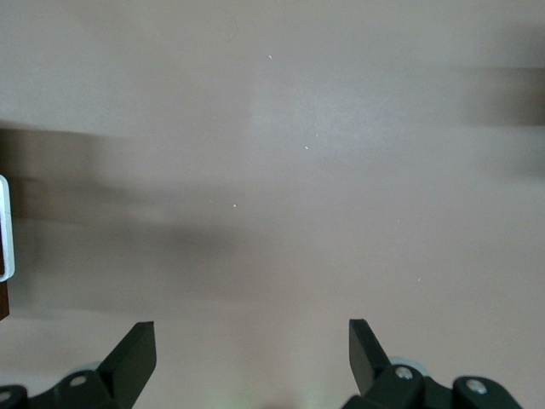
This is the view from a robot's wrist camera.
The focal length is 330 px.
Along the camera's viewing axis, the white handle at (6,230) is 49.5 centimeters out.
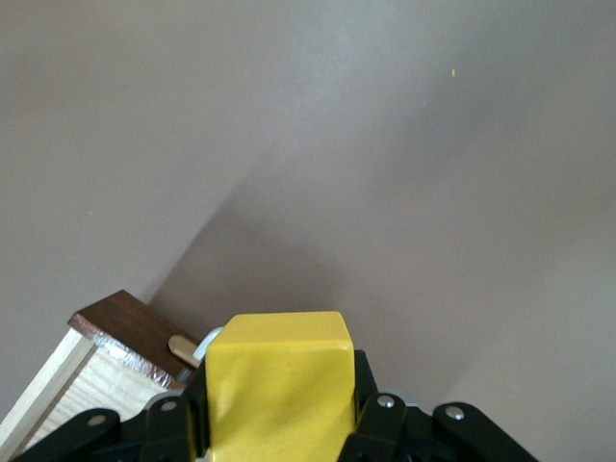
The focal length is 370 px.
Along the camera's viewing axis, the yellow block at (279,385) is 12.6 centimeters out.
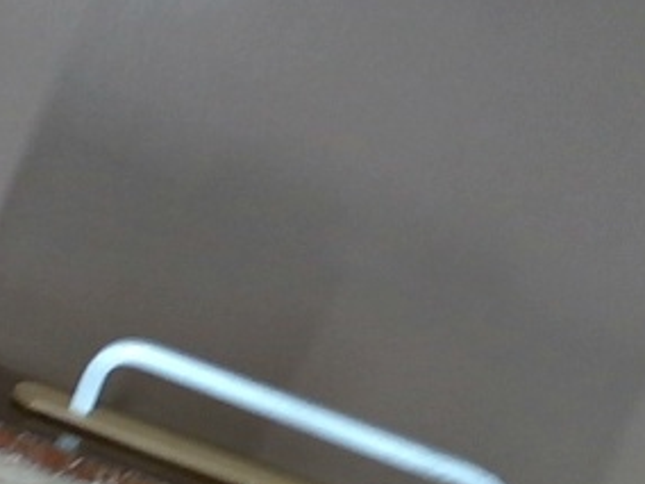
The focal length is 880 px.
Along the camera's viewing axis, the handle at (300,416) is 32.0 centimeters out.
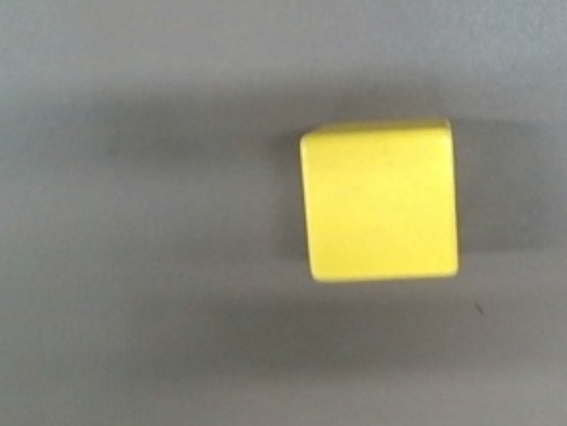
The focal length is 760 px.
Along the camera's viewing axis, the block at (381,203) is 24.7 centimeters out.
